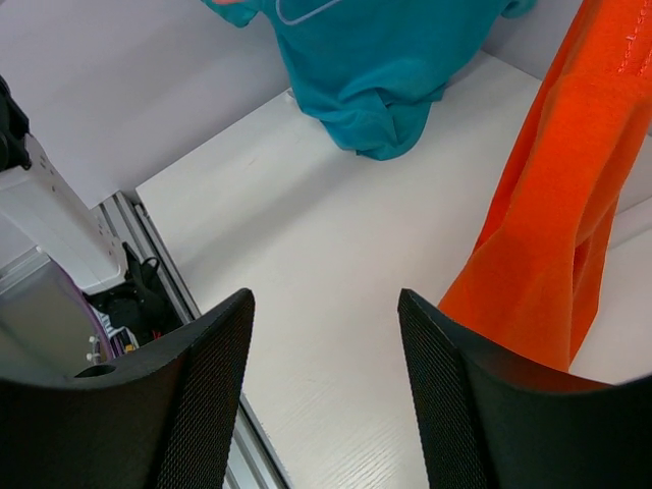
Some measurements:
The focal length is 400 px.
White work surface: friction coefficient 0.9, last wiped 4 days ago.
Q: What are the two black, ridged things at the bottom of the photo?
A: Gripper fingers
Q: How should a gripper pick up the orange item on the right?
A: Pinch a fold of it gently and lift slowly so that it doesn't snag or slip.
Q: What's the depth of the table seen at x=336, y=255 in this frame, in cm? A rough figure will do. Spell it out.
A: sixty-one centimetres
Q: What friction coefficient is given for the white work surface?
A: 0.9
Q: Is the spot at pixel x=302, y=356 or the spot at pixel x=230, y=153 the nearer one?
A: the spot at pixel x=302, y=356
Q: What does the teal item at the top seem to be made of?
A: It seems to be made of soft fabric.
Q: From the camera, how far is the spot at pixel x=161, y=131, in cm? A rough figure will do. Spell it out.
A: seventy-six centimetres
